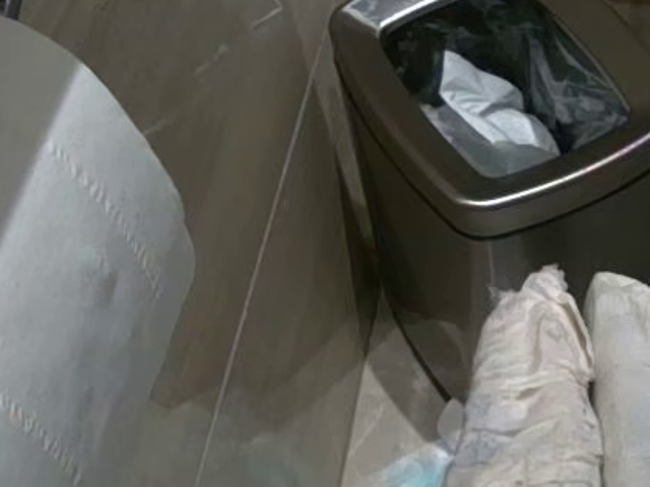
> Range to the steel waste bin seen at 503,100 (cm)? If it isn't there, say "missing".
70.9
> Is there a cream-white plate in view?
No
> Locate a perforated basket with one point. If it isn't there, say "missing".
missing
> distance the surface at 362,79 and the surface at 374,433
In cm, please.
27.4
